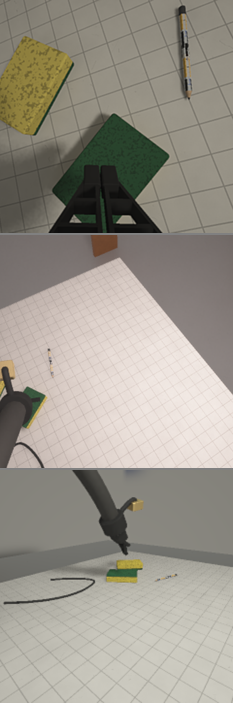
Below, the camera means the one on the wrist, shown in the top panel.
the point at (x=175, y=206) observed depth ... 21 cm.
dist the sponge near (x=120, y=152) to the pencil near (x=185, y=51) ... 13 cm.
proximity winner the point at (x=72, y=156) vs the sponge near (x=120, y=152) ... The sponge near (x=120, y=152).
the pencil near (x=185, y=51) depth value ... 22 cm.
farther from lens, the point at (x=71, y=168) or the point at (x=213, y=51) ... The point at (x=213, y=51).
